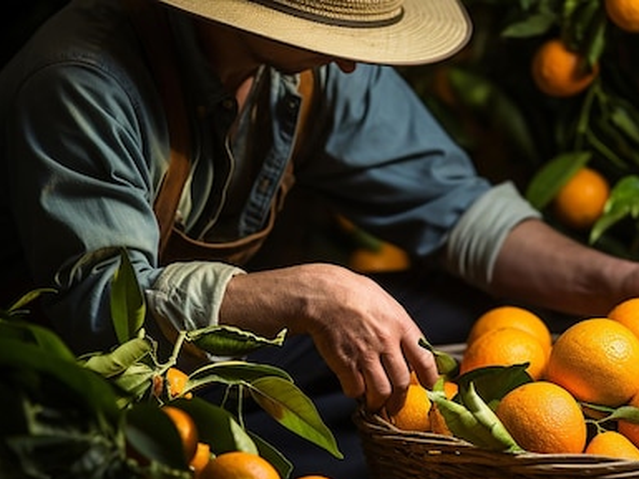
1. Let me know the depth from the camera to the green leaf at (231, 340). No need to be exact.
~155 centimetres
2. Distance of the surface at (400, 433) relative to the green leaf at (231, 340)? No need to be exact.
~17 centimetres
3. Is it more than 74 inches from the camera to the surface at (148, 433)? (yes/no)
no
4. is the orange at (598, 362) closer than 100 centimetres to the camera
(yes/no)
no
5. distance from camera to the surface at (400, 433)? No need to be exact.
~162 centimetres
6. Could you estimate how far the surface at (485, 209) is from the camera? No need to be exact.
~207 centimetres
